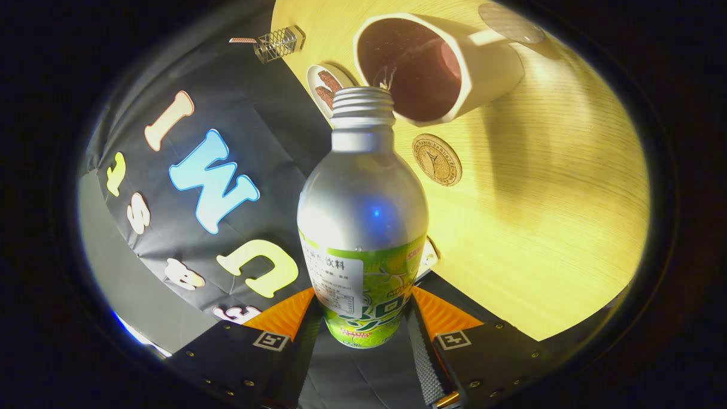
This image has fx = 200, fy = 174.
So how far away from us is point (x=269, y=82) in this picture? 20.5in.
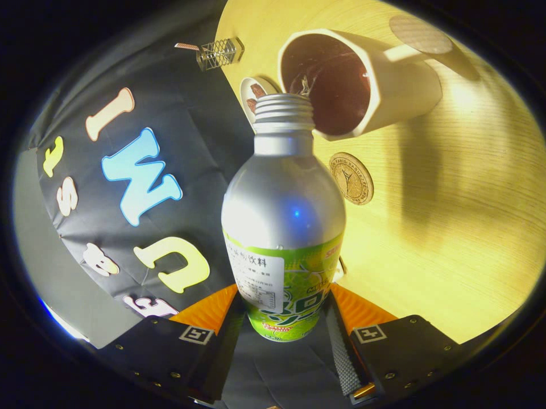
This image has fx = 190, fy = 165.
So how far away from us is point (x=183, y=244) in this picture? 26.4in.
